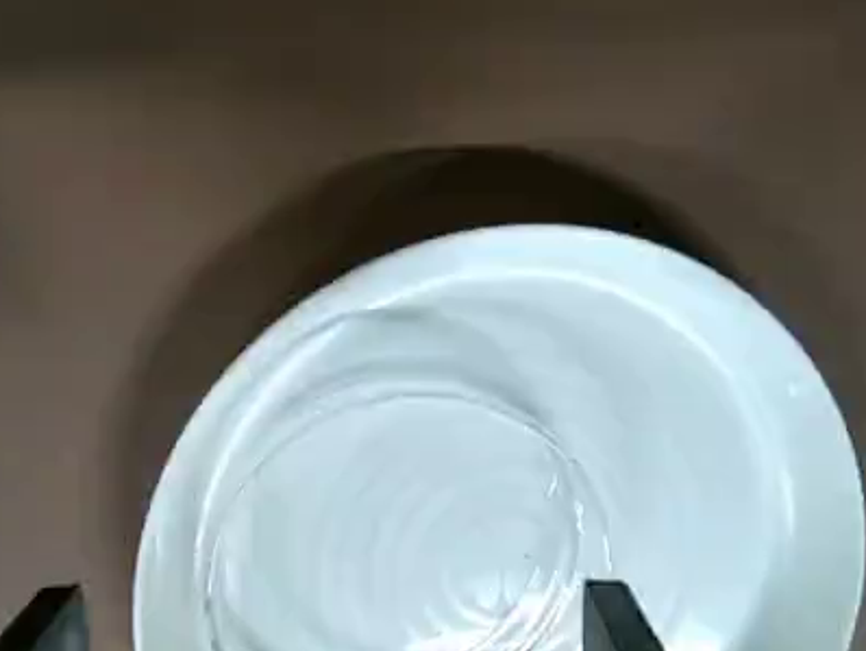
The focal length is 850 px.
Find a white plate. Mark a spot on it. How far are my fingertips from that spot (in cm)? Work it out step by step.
Where the fingertips would meet: at (341, 590), depth ≈ 15.6 cm
White plate: at (538, 362), depth ≈ 21.2 cm
Ahead = object depth − fingertip depth = 21.2 − 15.6 = 5.6 cm
Right of the fingertips ≈ 4.6 cm
Down from the fingertips ≈ -3.8 cm
Straight-line distance = √(ahead² + right² + down²) = √(5.6² + 4.6² + (-3.8)²) = 8.2 cm
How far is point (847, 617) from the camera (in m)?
0.22
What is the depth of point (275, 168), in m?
0.20
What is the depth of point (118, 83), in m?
0.19
